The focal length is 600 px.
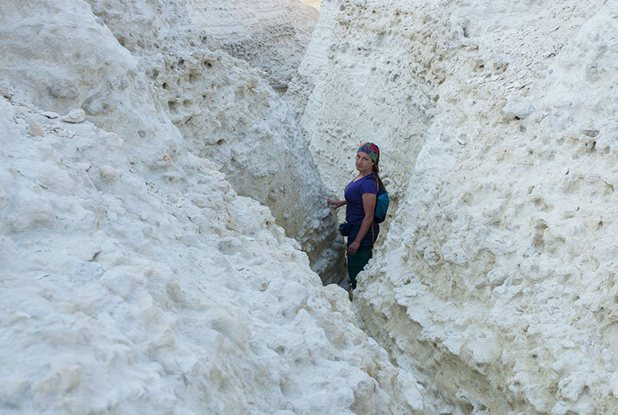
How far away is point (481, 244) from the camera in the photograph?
3512mm

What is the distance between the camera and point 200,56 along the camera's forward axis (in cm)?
434

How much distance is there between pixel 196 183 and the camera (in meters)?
3.01

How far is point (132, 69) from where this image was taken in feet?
10.2

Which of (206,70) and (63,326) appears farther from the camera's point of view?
(206,70)

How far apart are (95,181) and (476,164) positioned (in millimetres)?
2474

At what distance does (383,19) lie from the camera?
19.4 feet

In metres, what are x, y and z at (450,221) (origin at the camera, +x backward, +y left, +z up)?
(-3.86, -0.92, -0.09)

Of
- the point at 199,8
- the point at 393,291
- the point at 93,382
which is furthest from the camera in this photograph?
the point at 199,8

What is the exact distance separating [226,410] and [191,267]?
742 mm

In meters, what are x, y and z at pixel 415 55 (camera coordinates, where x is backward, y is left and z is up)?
(-5.29, -0.93, 1.33)

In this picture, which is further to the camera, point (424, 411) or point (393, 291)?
point (393, 291)

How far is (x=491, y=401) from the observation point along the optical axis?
3153 millimetres

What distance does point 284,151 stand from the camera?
4.72 metres

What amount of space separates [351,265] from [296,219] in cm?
58

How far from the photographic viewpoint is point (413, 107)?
522 cm

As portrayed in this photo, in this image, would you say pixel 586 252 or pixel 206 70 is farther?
pixel 206 70

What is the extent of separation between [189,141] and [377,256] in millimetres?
1576

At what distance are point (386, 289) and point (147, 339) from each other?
273 cm

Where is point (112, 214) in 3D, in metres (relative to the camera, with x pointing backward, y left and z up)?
(-2.14, 0.68, -0.03)

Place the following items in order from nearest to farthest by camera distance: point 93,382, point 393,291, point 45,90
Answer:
1. point 93,382
2. point 45,90
3. point 393,291

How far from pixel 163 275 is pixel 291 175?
2.97 metres

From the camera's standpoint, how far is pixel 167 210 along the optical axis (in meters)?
2.58
